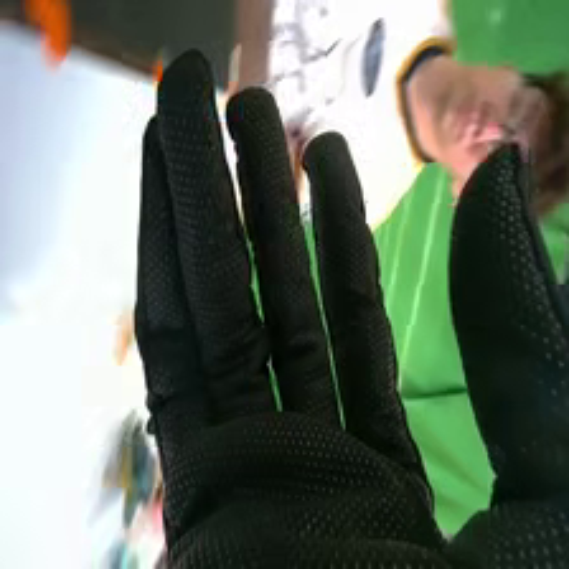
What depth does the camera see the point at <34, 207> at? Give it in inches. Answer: 5.9 inches
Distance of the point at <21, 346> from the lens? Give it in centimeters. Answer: 15.6 centimeters
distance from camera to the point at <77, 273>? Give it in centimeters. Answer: 18.1 centimeters
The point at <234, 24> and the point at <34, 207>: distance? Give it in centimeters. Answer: 23.1 centimeters
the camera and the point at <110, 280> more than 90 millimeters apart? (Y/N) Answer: Y
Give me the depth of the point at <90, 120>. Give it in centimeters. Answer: 17.1 centimeters
